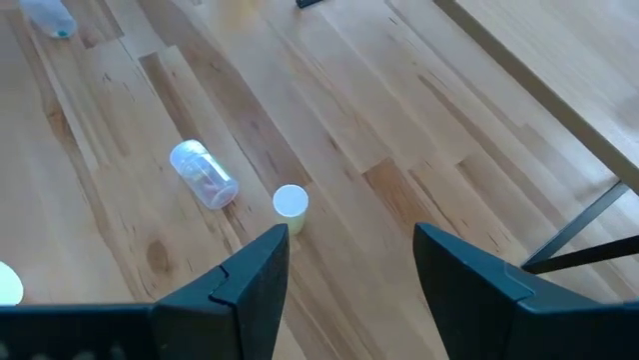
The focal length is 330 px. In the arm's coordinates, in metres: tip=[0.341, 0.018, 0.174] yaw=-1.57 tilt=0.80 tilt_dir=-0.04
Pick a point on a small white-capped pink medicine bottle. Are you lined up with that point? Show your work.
Small white-capped pink medicine bottle: at (203, 173)
Where the gripper would land if it went straight down: (329, 294)
Offset right in the image: about -0.112 m
Offset up in the image: about 0.096 m
Image right, in the arm's axes = (cos(yaw), sin(yaw)) = (cos(-1.57), sin(-1.57)) = (0.001, -1.000)
Image up, in the arm's axes = (-sin(yaw), cos(yaw)) = (1.000, 0.001)
Move = offset right * image right + offset up * image up = -0.112 * (0.001, -1.000) + 0.096 * (1.000, 0.001) = (0.096, 0.112) m
Goal = tip + move = (0.341, 0.018) + (0.096, 0.112) = (0.437, 0.130) m
Distance to move = sqrt(0.096^2 + 0.112^2) = 0.148 m
Lined up (within 0.02 m)? 0.148 >= 0.02, so no
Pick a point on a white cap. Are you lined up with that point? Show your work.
White cap: at (12, 290)
Where the gripper would land if it went straight down: (329, 294)
Offset right in the image: about -0.250 m
Offset up in the image: about -0.001 m
Image right, in the arm's axes = (cos(yaw), sin(yaw)) = (cos(-1.57), sin(-1.57)) = (0.001, -1.000)
Image up, in the arm's axes = (-sin(yaw), cos(yaw)) = (1.000, 0.001)
Move = offset right * image right + offset up * image up = -0.250 * (0.001, -1.000) + (-0.001) * (1.000, 0.001) = (-0.001, 0.250) m
Goal = tip + move = (0.341, 0.018) + (-0.001, 0.250) = (0.340, 0.268) m
Distance to move = sqrt((-0.001)^2 + 0.250^2) = 0.250 m
Lined up (within 0.02 m)? 0.250 >= 0.02, so no
